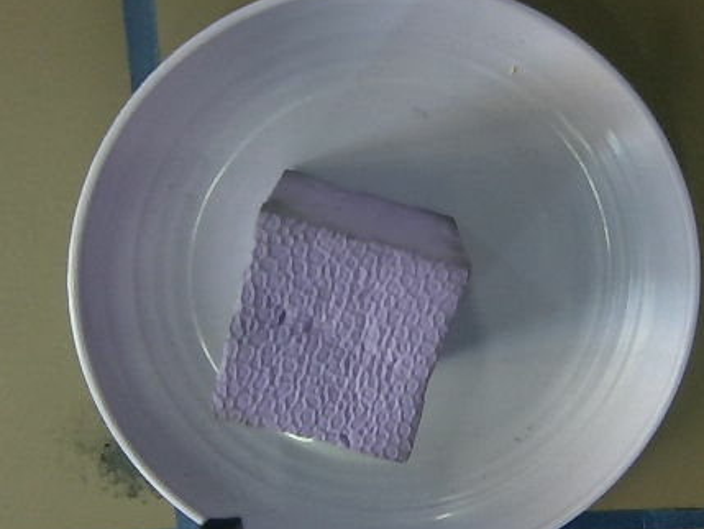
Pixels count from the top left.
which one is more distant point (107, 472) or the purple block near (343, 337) point (107, 472)
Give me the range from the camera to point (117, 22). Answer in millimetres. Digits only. 242
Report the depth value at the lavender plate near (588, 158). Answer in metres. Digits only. 0.24
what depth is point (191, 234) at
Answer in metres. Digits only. 0.25
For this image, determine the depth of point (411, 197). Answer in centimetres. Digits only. 25
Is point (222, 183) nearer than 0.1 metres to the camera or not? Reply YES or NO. NO.
